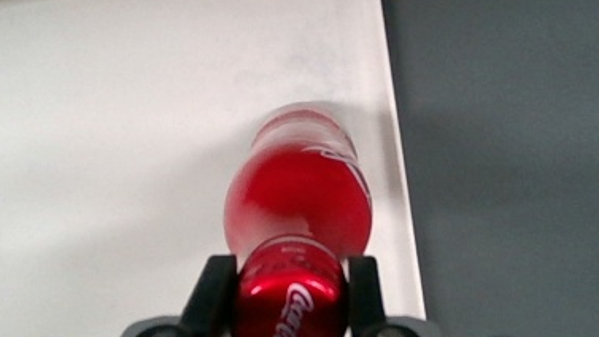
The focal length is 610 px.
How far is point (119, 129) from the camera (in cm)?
32.6
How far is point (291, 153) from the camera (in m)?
0.198
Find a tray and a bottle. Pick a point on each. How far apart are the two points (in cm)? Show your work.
Tray: at (26, 150), depth ≈ 32.9 cm
Bottle: at (299, 199), depth ≈ 18.1 cm
Offset in the image plane ≈ 15.3 cm
Depth offset = 32.9 - 18.1 = 14.8 cm
Straight-line distance = √(offset in the image plane² + depth offset²) = √(15.3² + 14.8²) = 21.3 cm
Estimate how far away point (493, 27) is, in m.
0.317
